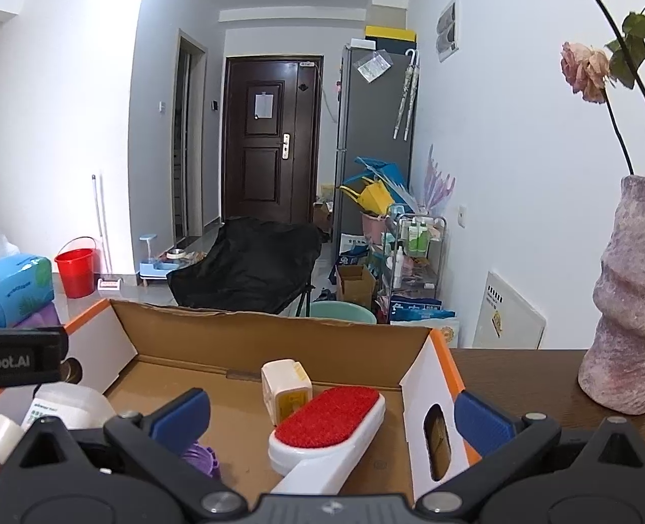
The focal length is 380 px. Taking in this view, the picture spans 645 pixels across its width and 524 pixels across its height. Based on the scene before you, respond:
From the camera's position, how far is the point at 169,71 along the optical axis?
8.878ft

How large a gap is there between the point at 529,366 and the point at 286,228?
1266mm

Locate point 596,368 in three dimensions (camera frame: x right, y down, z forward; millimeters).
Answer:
(292, 105, 311)

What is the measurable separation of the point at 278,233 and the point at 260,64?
3365 millimetres

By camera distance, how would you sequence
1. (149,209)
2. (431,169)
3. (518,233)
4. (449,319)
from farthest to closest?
1. (149,209)
2. (431,169)
3. (449,319)
4. (518,233)

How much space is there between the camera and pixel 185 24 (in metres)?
2.791

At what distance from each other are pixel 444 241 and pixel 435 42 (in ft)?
4.263

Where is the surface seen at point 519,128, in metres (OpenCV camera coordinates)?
(0.635, -0.452, 1.056)

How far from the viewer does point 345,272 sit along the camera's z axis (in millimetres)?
2262

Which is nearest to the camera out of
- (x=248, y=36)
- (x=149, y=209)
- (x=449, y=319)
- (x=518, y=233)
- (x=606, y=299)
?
(x=606, y=299)

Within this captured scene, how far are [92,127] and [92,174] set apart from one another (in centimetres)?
34.0

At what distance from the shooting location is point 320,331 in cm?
32.3

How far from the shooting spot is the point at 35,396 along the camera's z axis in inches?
8.43

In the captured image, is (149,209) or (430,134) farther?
(149,209)

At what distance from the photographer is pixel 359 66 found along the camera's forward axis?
8.193 feet

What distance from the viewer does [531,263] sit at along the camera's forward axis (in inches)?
38.95

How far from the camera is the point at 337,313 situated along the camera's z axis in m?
1.889

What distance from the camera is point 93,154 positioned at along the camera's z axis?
2.213 meters

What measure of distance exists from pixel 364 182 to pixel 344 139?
1.287ft

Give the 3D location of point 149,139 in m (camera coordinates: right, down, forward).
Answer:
(-1.311, -0.966, 2.558)

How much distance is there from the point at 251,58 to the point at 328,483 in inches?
183.51

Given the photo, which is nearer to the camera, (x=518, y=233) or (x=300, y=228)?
(x=518, y=233)

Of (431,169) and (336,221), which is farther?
(336,221)
